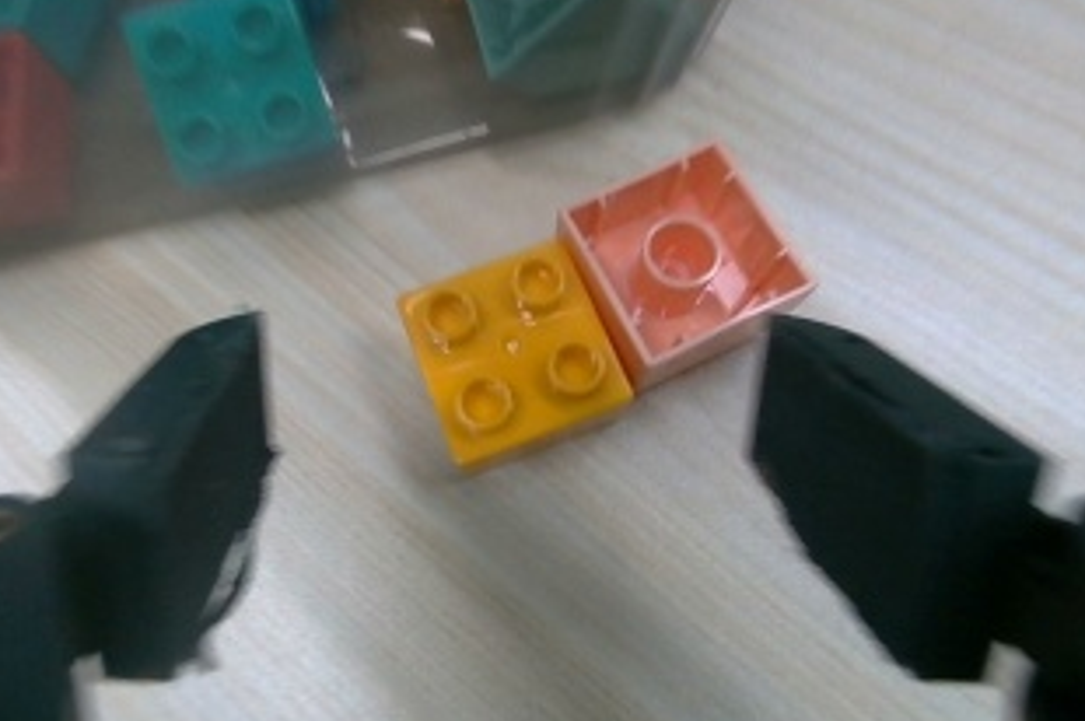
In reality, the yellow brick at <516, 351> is 3.1 cm wide.
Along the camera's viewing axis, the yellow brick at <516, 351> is 12.9 cm out.
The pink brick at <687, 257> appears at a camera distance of 13.2 cm.
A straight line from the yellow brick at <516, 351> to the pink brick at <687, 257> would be 3.4 cm long.
